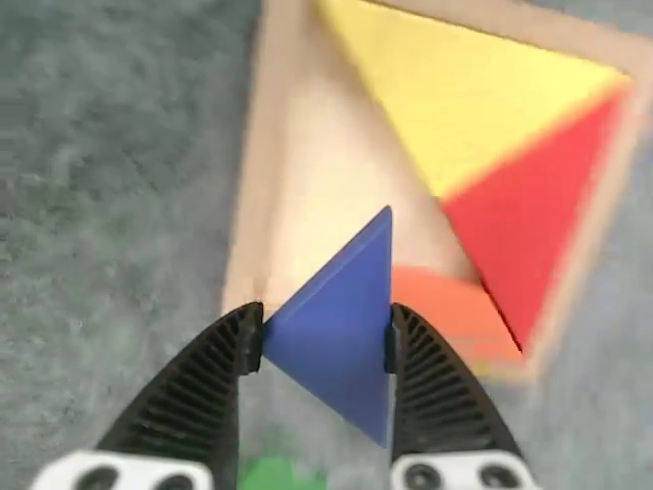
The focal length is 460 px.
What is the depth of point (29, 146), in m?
0.136
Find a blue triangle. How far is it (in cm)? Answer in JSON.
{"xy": [324, 336], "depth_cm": 12.2}
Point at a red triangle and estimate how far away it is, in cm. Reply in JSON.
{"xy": [513, 219], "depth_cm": 15.2}
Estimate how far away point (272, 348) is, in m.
0.121
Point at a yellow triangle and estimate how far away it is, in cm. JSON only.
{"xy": [465, 96], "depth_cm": 13.7}
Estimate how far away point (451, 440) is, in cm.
8.3
